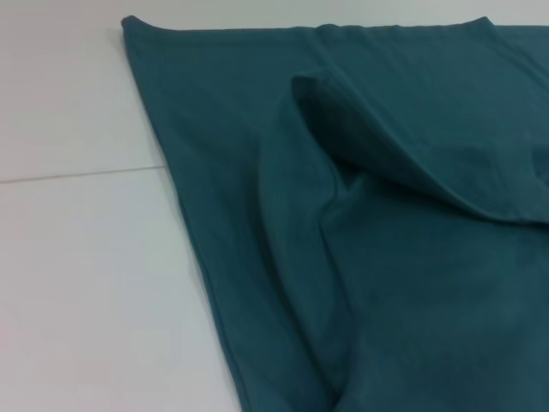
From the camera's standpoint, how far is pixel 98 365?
22.2cm

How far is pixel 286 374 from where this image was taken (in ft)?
0.743

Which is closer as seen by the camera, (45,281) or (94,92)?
(45,281)

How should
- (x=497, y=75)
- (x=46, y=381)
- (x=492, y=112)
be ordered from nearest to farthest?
(x=46, y=381), (x=492, y=112), (x=497, y=75)

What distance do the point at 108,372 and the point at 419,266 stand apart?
16.7 cm

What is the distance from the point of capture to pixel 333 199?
0.311 metres

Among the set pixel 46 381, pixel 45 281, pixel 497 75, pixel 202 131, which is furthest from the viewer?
pixel 497 75

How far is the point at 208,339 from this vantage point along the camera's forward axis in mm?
239

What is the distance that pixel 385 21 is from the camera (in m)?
0.552

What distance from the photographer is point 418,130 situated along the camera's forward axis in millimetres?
397

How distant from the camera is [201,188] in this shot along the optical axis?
1.022 ft

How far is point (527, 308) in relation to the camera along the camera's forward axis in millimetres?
275

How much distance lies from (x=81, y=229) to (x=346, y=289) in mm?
142

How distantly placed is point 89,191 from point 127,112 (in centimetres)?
8.7

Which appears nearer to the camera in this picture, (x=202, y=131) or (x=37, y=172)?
(x=37, y=172)

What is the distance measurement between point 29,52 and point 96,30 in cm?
6.5

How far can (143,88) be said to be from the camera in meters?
0.385

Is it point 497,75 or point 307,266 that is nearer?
point 307,266

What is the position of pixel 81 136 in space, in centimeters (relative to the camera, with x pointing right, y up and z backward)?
(-12.0, 4.7, -33.7)

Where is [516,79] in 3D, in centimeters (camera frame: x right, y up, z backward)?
(22.8, 12.0, -48.5)

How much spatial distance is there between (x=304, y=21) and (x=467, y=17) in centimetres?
20.5

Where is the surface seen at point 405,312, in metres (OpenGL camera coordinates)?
(0.068, -0.051, -0.260)

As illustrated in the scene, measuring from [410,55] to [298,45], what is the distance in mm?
107
